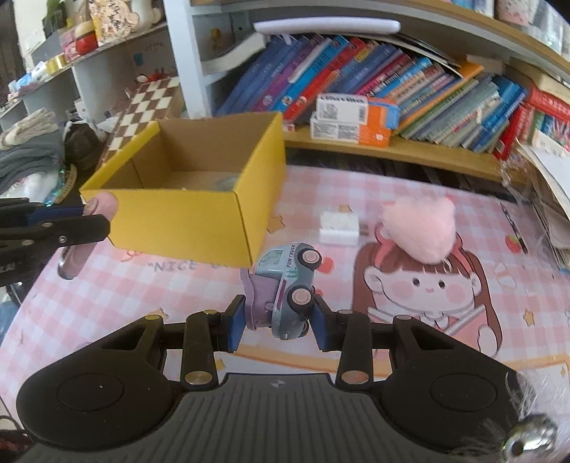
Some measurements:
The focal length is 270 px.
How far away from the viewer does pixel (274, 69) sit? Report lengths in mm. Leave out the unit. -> 434
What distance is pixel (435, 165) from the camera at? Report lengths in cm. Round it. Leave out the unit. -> 42
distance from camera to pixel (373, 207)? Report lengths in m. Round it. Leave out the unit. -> 0.39
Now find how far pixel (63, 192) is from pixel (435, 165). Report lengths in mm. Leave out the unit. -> 749
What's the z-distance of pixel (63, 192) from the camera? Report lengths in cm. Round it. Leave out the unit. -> 43
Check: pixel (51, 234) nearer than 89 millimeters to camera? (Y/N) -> N
